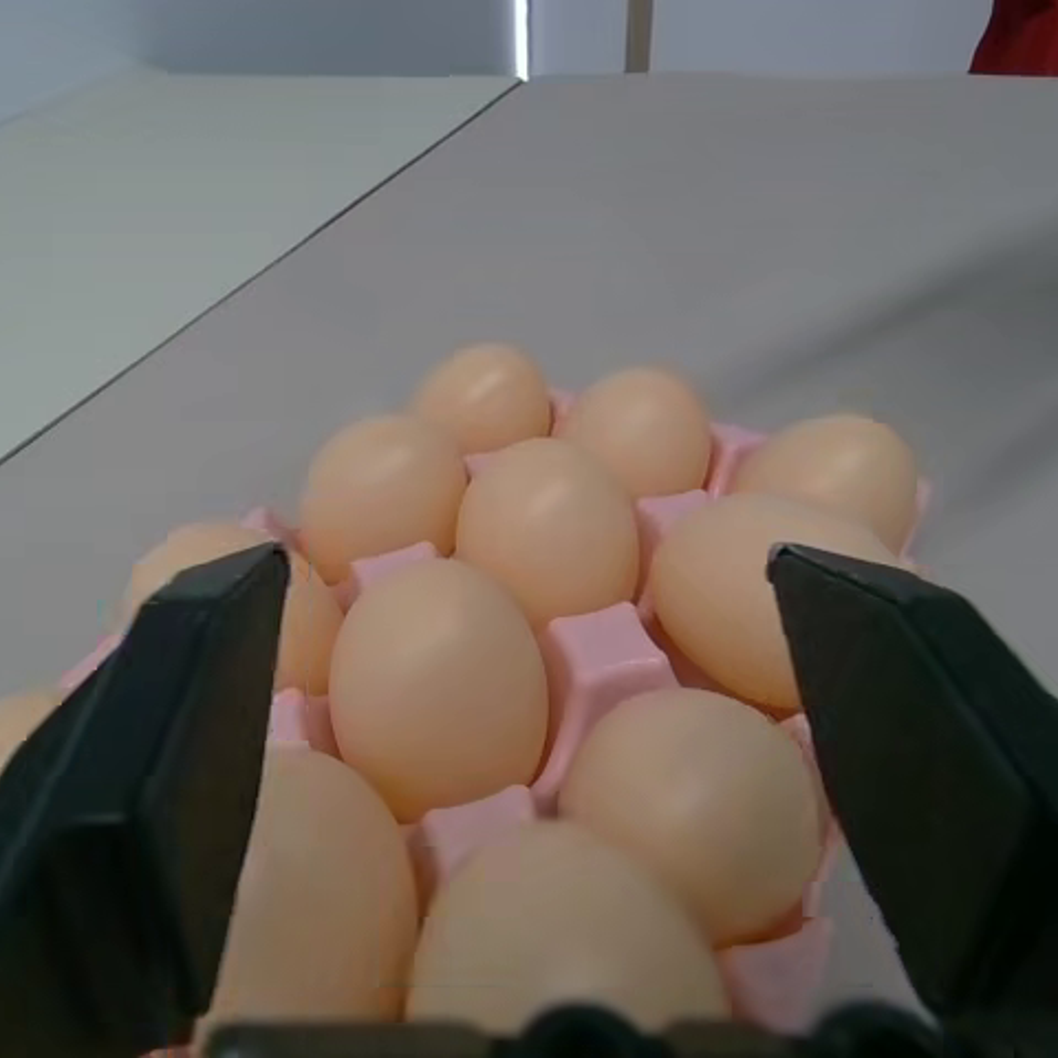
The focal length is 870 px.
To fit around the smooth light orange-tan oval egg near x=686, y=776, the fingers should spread 3.7 centimetres.
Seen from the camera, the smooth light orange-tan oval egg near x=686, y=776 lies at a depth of 12.3 centimetres.
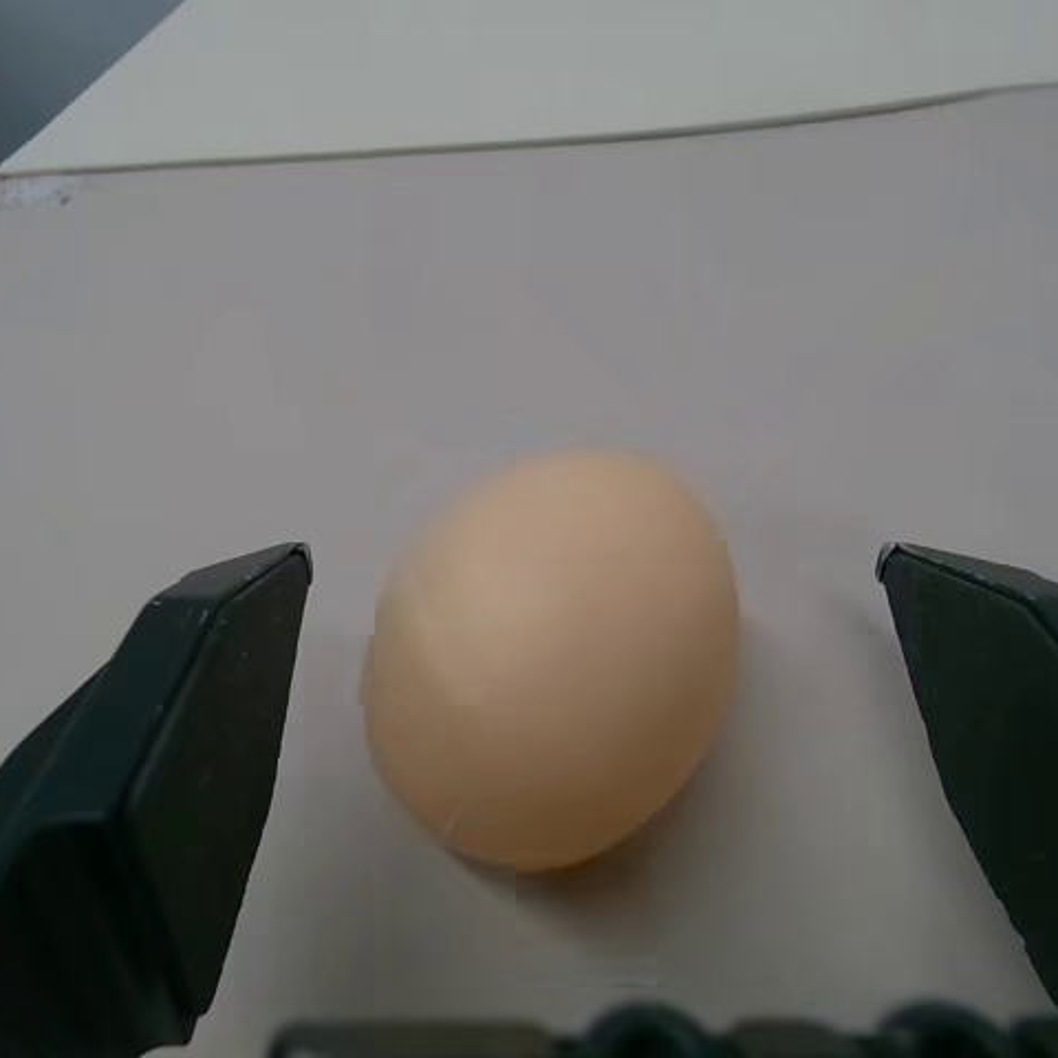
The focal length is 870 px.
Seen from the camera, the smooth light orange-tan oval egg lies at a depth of 8.6 centimetres.
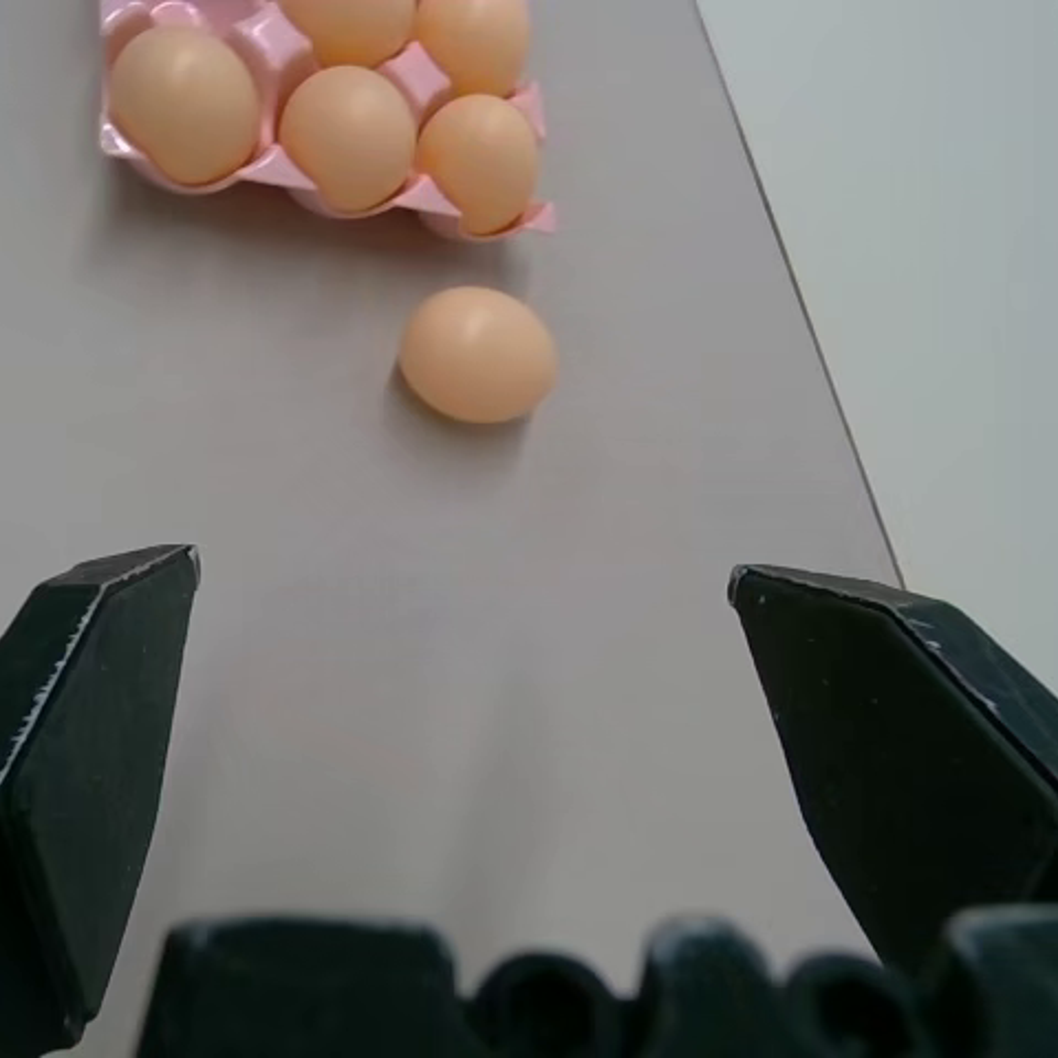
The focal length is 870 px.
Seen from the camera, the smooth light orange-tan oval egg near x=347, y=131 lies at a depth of 23.7 centimetres.
